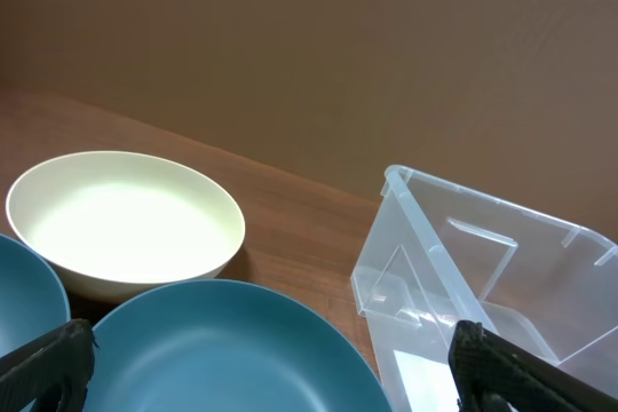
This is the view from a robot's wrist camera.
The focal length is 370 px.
**Question:** If this photo were rotated 360 degrees, which side would the blue bowl at (216, 347) be on, right or left?
**Answer:** Left.

**Question:** Suppose the image is cut down the middle and the two halves trade places. Would the part of the blue bowl at (216, 347) then sit in the left-hand half?
**Answer:** No.

